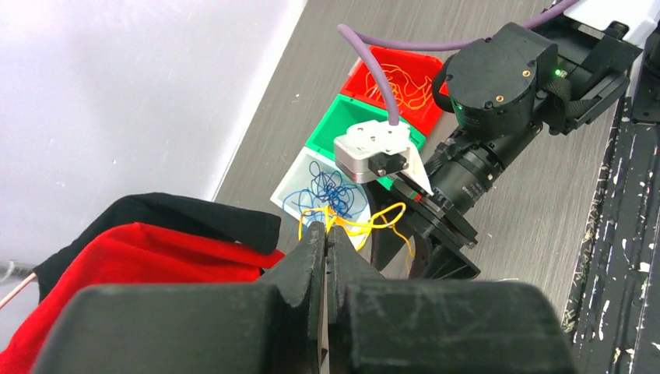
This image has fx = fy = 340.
Which of pixel (x=453, y=248) and pixel (x=604, y=312) is the camera farther from? Use a full sentence. -> Of the pair pixel (x=453, y=248) and pixel (x=604, y=312), the one farther out is pixel (x=604, y=312).
What's the camera depth reading for pixel (x=423, y=192)? Use a full sentence. -> The estimated depth of pixel (x=423, y=192) from the camera is 27 cm.
What is the depth separation between pixel (x=610, y=52) and pixel (x=30, y=221), the farther of the two? Use a full sentence. -> From the viewpoint, pixel (x=30, y=221) is farther than pixel (x=610, y=52) by approximately 30 cm.
what depth is pixel (x=450, y=162) at
Use a full sentence. -> Pixel (x=450, y=162) appears at a camera distance of 29 cm.
I want to know how far pixel (x=344, y=168) is from the camera. Use a full sentence. -> The distance from the camera to pixel (x=344, y=168) is 26 cm.
I'm wondering how far pixel (x=30, y=221) is from pixel (x=453, y=248). Use a full sentence. -> Going straight from pixel (x=453, y=248) to pixel (x=30, y=221) covers 64 cm.
